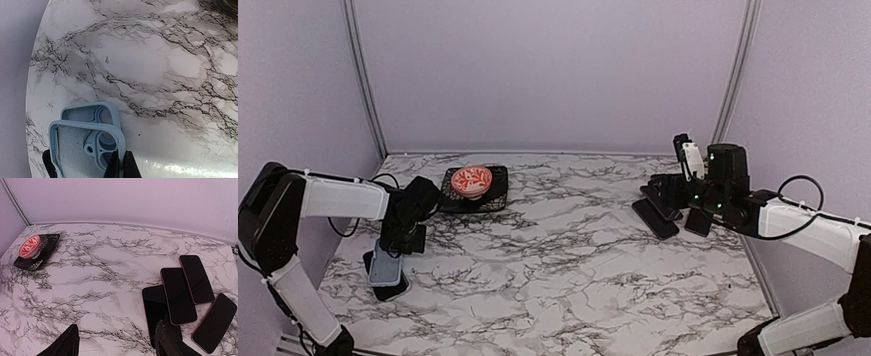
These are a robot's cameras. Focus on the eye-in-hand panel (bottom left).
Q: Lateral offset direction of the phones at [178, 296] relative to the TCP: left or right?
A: Relative to my fingers, the phones at [178, 296] is on my right.
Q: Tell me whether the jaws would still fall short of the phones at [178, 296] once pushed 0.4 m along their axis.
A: No.
